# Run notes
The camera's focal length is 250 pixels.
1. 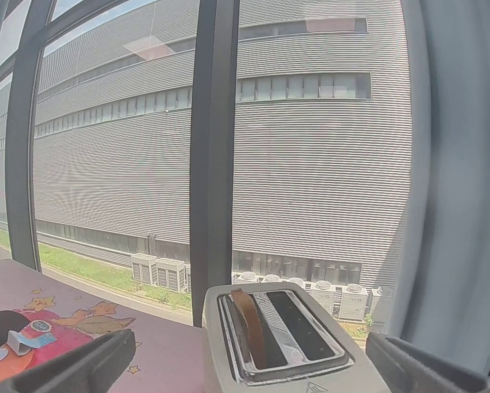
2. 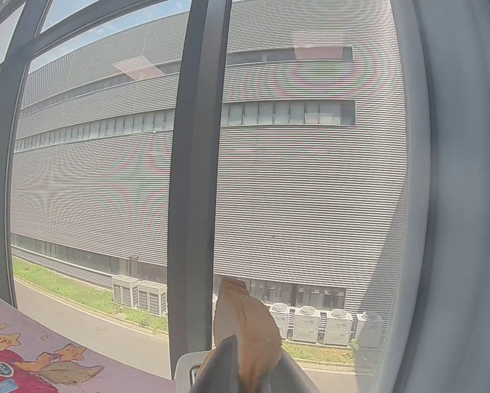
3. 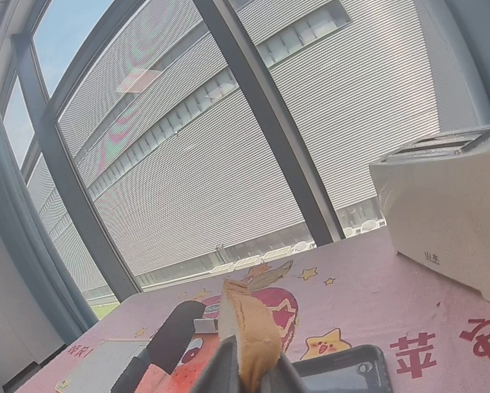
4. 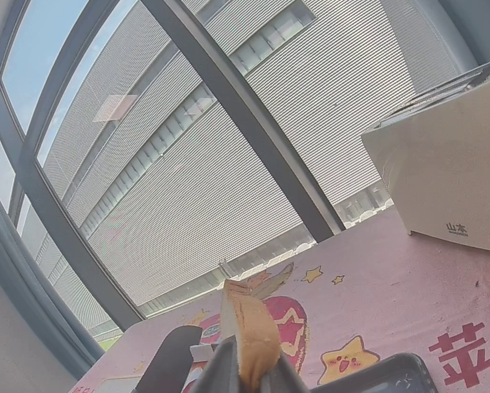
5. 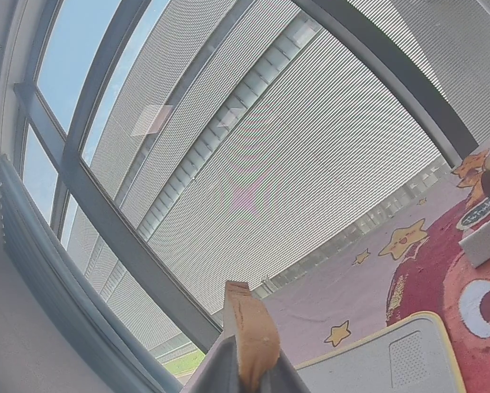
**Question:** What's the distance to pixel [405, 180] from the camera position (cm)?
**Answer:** Roughly 62.4 centimeters.

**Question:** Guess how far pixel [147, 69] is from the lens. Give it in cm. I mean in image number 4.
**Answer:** Roughly 79.6 centimeters.

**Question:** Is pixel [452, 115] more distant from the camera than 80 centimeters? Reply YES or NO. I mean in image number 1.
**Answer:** NO.

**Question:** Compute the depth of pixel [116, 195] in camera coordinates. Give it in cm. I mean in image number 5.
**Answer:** Roughly 117.2 centimeters.

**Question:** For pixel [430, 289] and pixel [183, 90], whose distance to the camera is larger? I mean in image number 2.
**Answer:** Pixel [183, 90].

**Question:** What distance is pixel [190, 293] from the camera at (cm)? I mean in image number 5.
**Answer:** Roughly 115.2 centimeters.

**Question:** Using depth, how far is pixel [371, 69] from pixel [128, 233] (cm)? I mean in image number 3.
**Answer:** Roughly 137.1 centimeters.

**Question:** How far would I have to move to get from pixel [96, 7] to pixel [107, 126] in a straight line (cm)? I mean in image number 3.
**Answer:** Roughly 61.4 centimeters.

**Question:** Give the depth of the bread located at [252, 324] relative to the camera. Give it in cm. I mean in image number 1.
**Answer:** Roughly 19.1 centimeters.

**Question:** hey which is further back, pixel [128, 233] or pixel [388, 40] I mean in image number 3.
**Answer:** Pixel [128, 233].

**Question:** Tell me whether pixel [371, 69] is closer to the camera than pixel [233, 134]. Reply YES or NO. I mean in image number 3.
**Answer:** YES.

